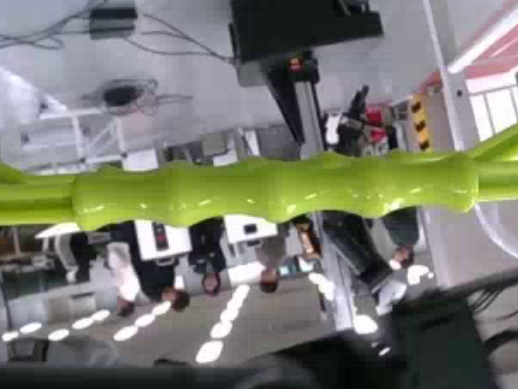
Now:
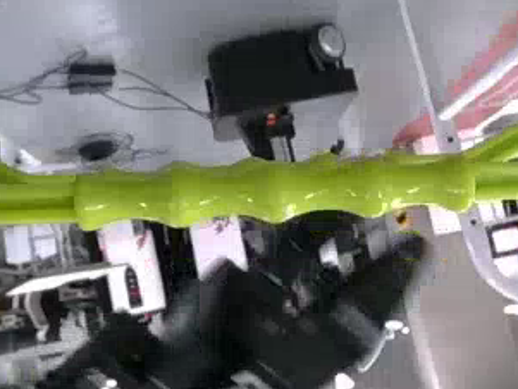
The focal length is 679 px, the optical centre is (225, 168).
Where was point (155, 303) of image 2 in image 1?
[183, 247]
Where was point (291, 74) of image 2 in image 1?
[316, 18]
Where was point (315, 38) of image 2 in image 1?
out of view
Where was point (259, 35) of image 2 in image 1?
out of view
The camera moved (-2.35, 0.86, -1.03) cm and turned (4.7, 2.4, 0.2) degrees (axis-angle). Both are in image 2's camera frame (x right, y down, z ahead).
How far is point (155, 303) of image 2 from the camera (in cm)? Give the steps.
Same point in image 1: (183, 247)
Lens distortion: small
Without the rotation = (183, 247) rotated by (-4.7, -2.4, -0.2) degrees = (154, 305)
Parallax in y = 305 - 303 = 2 px, too small to triangulate
Depth ≈ 580.8 cm
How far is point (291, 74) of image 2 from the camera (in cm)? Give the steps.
Same point in image 1: (316, 18)
Lens distortion: small
Without the rotation = (316, 18) rotated by (-4.7, -2.4, -0.2) degrees = (286, 76)
Parallax in x = 286 - 291 = -5 px, too small to triangulate
Depth ≈ 274.2 cm
